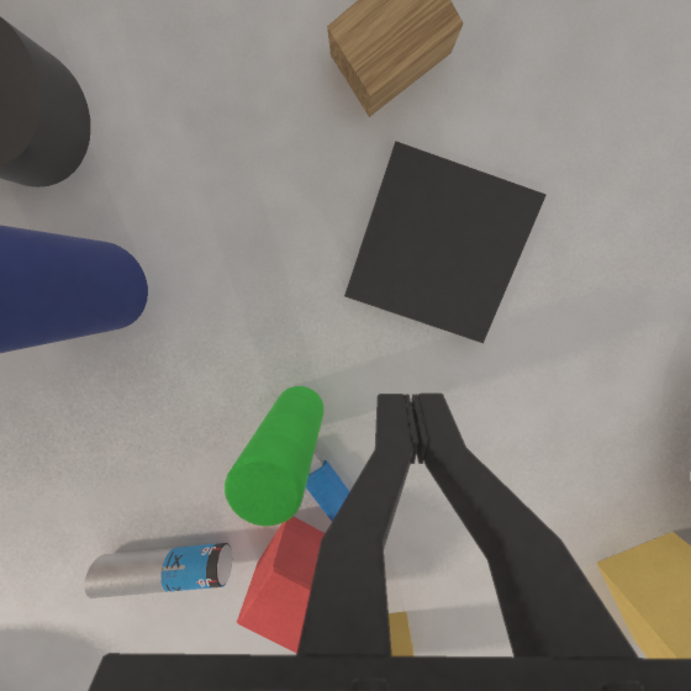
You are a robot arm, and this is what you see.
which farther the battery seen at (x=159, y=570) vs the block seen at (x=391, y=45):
battery
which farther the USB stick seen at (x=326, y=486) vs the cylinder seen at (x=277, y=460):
USB stick
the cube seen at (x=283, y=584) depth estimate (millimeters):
135
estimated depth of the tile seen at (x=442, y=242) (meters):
0.137
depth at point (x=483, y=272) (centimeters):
13.8
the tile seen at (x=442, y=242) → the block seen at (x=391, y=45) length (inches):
2.7
